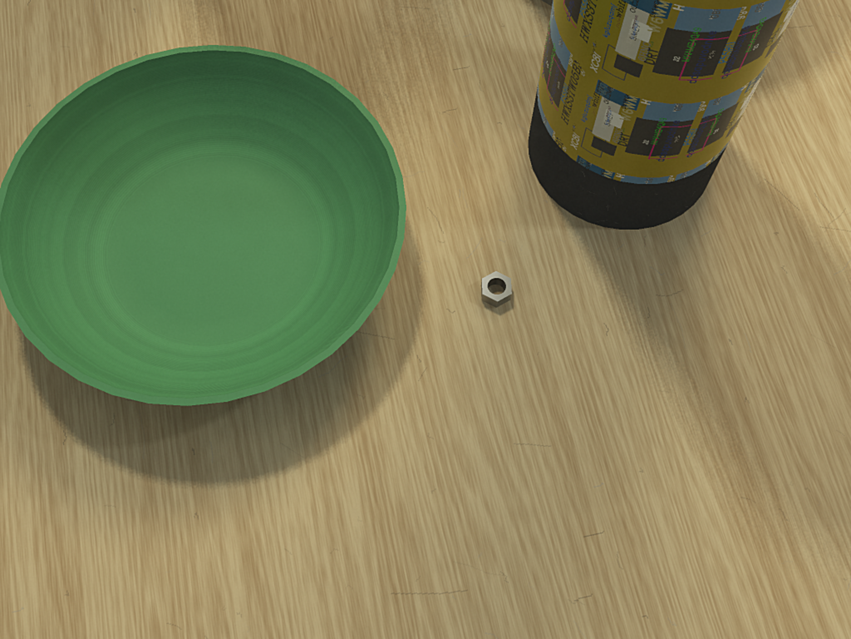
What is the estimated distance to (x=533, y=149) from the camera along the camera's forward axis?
0.476 m

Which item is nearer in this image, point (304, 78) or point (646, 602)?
point (646, 602)

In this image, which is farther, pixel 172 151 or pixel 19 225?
pixel 172 151

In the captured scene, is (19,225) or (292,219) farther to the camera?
(292,219)

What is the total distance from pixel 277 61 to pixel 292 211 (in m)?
0.068

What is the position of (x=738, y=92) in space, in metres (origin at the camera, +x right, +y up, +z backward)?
(0.118, 0.085, -0.391)

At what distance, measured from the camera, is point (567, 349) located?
0.449m

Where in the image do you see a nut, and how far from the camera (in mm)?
[499,281], 458 mm

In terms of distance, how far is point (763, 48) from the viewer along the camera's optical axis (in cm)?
37.0

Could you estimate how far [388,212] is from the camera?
1.454 feet

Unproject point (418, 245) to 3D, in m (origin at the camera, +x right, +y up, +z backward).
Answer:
(-0.003, 0.033, -0.469)

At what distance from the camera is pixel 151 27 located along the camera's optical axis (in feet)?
1.695

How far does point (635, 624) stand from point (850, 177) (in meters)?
0.235

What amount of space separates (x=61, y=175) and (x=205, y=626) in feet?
0.674

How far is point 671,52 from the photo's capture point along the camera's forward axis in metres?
0.359

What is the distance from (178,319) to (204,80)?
0.370 ft

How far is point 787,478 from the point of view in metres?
0.427

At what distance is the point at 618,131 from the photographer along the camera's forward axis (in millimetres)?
407
